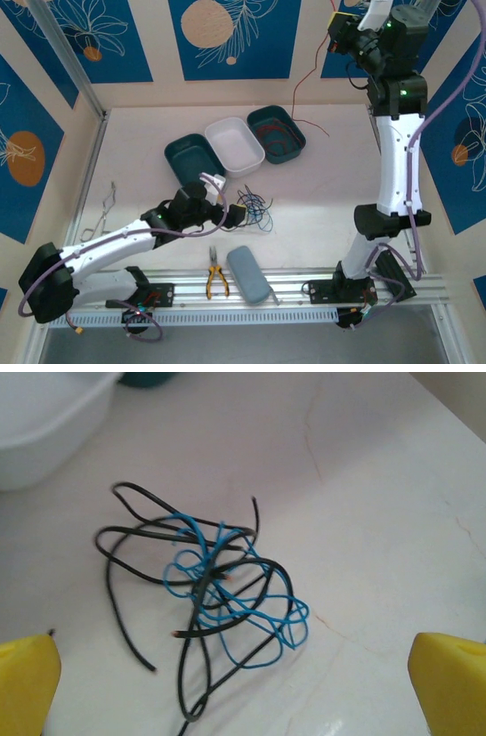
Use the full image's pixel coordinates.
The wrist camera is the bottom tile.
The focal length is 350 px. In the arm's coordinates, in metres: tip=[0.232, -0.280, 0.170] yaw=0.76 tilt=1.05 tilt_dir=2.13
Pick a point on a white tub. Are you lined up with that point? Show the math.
White tub: pixel (23, 390)
Where the gripper would land, going straight down: (152, 704)
Offset right in the picture ≈ -0.138 m
Offset up in the picture ≈ 0.236 m
Picture right, in the arm's axes = (cos(yaw), sin(yaw)) = (cos(0.76), sin(0.76)) = (0.725, 0.689)
Picture up, in the arm's axes = (-sin(yaw), cos(yaw)) = (-0.689, 0.725)
Move = offset right × picture right + offset up × picture up = -0.138 × (0.725, 0.689) + 0.236 × (-0.689, 0.725) = (-0.263, 0.076) m
New position = tip + move = (0.232, -0.280) + (-0.263, 0.076) = (-0.031, -0.204) m
Distance to move = √((-0.263)² + 0.076²) = 0.274 m
Lined up (within 0.02 m)? 0.274 ≥ 0.02, so no
